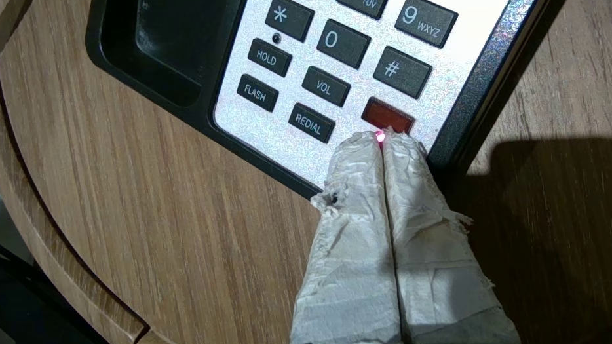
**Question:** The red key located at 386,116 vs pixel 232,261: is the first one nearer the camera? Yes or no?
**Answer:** Yes.

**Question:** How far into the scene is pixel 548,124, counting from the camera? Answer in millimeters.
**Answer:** About 126mm from the camera.

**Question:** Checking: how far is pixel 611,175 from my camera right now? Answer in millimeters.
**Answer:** Estimated at 120mm.

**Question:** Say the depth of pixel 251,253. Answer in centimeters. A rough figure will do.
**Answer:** Maybe 19cm.

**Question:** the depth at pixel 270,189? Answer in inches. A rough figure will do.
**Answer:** I'd say 7in.

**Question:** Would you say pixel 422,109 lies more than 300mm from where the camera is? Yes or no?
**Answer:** No.

